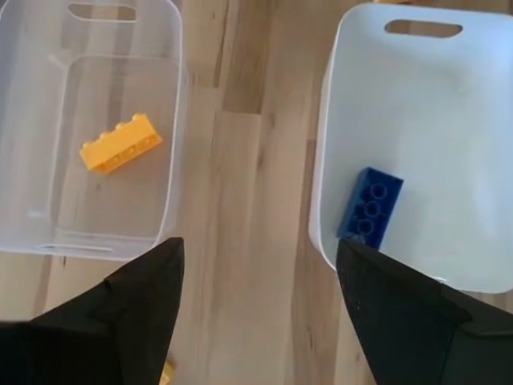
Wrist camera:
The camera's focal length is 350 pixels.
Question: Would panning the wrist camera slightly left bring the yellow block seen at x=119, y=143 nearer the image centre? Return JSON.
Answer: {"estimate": "yes"}

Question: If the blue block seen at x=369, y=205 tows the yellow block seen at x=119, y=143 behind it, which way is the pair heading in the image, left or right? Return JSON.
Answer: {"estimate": "right"}

